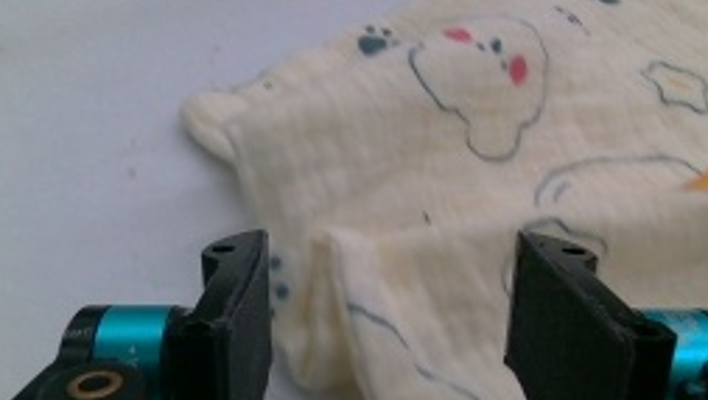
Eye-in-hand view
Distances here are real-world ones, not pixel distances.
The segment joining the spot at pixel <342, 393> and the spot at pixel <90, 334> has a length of 6.7 cm.
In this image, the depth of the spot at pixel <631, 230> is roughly 17.1 cm.
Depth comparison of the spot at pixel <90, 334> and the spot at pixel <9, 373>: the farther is the spot at pixel <9, 373>.
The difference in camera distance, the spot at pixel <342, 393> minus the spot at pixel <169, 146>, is -5.5 cm.
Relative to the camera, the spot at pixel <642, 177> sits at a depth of 18.9 cm.
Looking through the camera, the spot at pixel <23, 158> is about 17.3 cm away.
